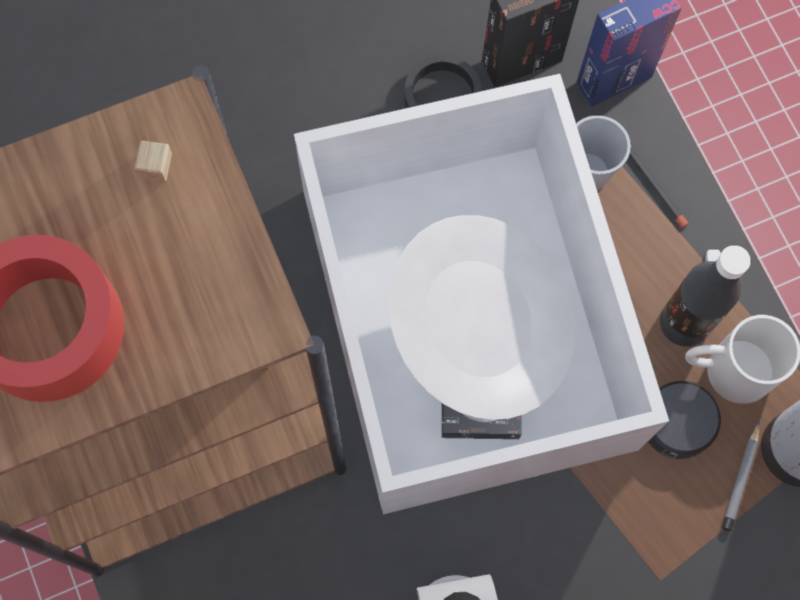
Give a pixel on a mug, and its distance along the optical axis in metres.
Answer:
(756,356), 1.524 metres

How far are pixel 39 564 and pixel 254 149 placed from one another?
2.796ft

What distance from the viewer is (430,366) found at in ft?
4.541

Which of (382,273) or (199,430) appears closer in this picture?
(199,430)

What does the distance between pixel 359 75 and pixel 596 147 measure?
30.6 centimetres

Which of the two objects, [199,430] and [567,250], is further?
[567,250]

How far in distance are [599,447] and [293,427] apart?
0.331 m

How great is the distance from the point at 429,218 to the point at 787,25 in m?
1.091

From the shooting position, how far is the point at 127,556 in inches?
56.94

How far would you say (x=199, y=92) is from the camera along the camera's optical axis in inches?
39.79

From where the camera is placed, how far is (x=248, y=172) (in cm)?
158.8

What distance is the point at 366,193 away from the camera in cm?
157.8

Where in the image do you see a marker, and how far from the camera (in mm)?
(741,480), 1475 mm

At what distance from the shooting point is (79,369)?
901mm

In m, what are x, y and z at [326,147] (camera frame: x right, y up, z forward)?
(-0.081, 0.168, 1.441)

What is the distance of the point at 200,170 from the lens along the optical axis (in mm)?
992

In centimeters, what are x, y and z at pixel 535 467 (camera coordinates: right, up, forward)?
(14.7, -18.1, 141.6)

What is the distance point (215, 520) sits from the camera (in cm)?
146.3
